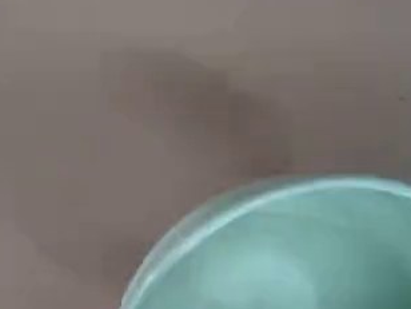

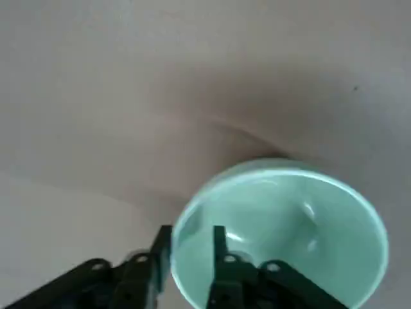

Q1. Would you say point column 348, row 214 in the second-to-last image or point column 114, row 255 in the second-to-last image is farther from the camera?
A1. Point column 114, row 255 in the second-to-last image

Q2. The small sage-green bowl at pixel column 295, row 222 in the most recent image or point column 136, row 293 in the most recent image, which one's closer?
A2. Point column 136, row 293 in the most recent image

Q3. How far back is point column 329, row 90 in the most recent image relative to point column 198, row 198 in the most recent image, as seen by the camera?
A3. 2.6 cm

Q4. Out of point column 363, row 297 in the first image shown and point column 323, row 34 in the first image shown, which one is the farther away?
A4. Point column 323, row 34 in the first image shown

